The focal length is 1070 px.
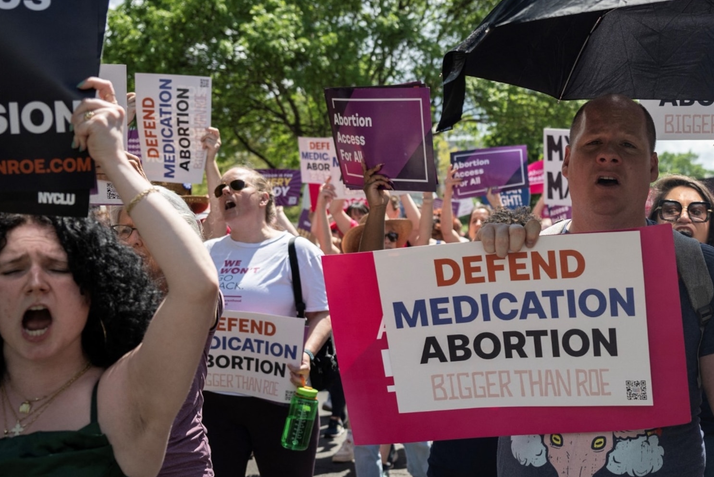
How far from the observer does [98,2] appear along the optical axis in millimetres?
2821

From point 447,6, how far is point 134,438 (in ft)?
93.3

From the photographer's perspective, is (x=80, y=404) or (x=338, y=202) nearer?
(x=80, y=404)

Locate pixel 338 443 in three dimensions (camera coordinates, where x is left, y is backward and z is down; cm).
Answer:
(19, -1113, 213)

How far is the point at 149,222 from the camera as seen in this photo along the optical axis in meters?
2.52

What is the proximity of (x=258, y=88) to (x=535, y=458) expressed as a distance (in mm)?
26584

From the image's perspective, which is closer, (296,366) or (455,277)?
(455,277)

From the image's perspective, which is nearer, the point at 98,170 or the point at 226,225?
the point at 98,170

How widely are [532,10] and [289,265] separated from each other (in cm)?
303

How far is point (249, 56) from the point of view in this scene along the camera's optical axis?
27.1 m

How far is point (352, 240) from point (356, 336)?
2.80 metres

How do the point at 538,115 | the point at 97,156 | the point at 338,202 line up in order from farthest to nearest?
1. the point at 538,115
2. the point at 338,202
3. the point at 97,156

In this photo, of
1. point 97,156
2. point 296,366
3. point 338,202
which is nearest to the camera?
point 97,156

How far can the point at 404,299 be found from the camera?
9.90 feet

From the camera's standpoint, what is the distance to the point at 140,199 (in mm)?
2526

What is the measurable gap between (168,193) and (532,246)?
38.2 inches

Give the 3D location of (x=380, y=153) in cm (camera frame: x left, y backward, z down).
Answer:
(-14, -603, -47)

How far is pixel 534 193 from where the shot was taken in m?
20.1

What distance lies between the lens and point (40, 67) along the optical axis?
9.01ft

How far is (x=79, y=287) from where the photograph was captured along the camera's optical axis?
2.75 meters

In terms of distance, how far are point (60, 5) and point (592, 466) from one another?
5.78 ft

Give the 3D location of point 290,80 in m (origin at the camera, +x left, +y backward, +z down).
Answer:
(1.63, -27.99, -4.00)

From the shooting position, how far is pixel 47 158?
2713 mm
